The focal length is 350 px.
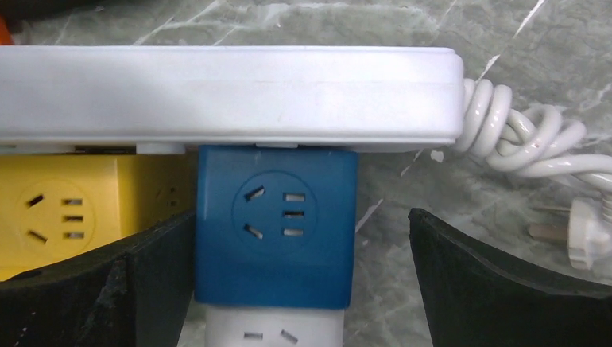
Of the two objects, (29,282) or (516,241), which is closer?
(29,282)

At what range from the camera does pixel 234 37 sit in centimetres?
19.9

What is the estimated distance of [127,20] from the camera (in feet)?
0.686

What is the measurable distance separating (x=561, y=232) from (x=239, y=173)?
0.166m

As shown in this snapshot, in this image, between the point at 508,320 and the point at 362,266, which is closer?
the point at 508,320

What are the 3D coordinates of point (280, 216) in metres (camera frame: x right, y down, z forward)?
(-0.009, 0.015, 0.121)

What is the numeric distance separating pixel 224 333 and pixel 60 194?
0.259ft

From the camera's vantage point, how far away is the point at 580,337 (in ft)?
0.168

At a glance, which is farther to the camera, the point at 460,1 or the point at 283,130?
the point at 460,1

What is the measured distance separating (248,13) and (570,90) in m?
0.179

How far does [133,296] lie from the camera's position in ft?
0.301

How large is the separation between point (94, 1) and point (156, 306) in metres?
0.187

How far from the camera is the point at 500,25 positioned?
177mm

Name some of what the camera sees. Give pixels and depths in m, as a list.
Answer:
- blue plug cube (275, 224): 0.121 m
- yellow cube (72, 213): 0.130 m
- grey marble table (533, 30): 0.174 m
- white cube (275, 332): 0.127 m
- white power strip (214, 94): 0.111 m
- loose wall plug (592, 228): 0.137 m

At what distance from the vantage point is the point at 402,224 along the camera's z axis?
18.6 centimetres

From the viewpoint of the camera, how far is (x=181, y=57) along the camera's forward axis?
112 millimetres

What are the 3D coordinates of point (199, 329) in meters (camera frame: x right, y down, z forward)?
(-0.063, 0.092, 0.205)

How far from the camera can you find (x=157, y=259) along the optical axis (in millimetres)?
105
